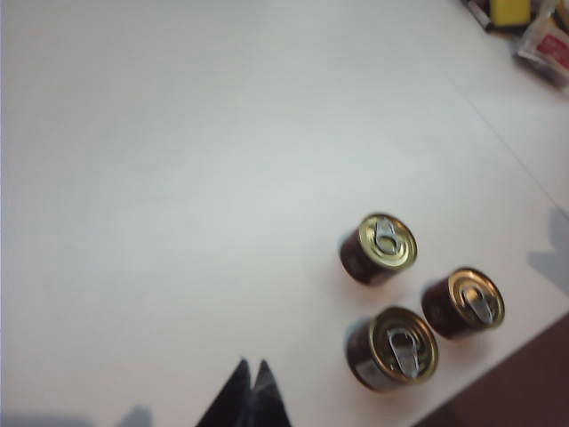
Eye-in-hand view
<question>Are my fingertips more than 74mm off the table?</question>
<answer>Yes.</answer>
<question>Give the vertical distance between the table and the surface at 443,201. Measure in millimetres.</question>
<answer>0mm.</answer>
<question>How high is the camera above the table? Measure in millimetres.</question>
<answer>274mm.</answer>
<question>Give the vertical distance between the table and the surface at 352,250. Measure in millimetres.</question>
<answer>23mm.</answer>
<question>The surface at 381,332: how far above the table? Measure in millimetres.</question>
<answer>34mm.</answer>
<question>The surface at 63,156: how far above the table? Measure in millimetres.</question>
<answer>0mm.</answer>
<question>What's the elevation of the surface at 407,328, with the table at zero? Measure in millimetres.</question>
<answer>35mm.</answer>
